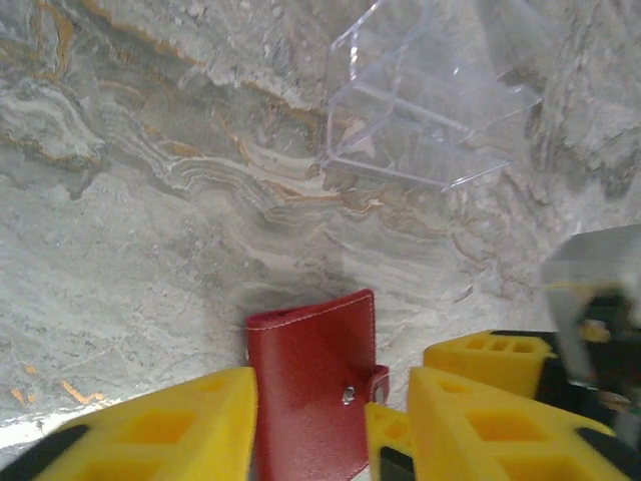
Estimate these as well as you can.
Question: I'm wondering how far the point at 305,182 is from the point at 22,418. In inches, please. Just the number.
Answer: 5.7

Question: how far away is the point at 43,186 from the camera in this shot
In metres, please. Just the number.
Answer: 0.133

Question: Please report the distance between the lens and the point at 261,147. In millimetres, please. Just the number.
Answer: 179

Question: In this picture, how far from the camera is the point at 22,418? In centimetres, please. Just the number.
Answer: 13.8

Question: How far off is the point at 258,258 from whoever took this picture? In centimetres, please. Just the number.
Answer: 18.6

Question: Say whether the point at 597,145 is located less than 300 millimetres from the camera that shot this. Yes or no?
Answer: no

